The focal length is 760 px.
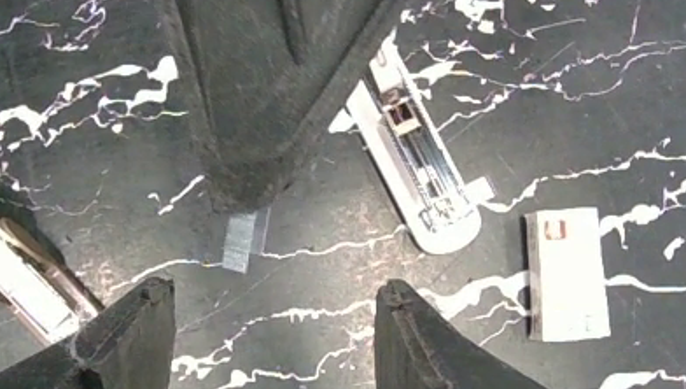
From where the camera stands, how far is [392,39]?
350 millimetres

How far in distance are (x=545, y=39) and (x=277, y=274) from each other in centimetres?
16.3

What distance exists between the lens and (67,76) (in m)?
0.34

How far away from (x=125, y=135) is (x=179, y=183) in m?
0.03

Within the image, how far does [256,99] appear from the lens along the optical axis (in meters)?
0.15

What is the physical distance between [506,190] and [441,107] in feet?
0.15

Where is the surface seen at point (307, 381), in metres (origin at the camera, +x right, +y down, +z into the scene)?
(-0.016, 0.080, 0.326)

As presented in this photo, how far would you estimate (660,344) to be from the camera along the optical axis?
0.34 meters

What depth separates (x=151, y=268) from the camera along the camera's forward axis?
0.33 m

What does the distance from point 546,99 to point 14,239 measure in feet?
0.79

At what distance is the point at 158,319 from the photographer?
131 millimetres

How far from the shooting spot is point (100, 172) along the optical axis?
1.097ft

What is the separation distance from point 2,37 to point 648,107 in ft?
0.97

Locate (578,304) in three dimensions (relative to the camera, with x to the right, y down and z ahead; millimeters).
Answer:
(97, 45, 317)

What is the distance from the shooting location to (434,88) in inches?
13.71

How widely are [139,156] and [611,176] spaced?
0.697ft

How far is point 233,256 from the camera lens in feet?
1.09

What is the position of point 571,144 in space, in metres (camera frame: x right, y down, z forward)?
(0.103, -0.022, 0.348)
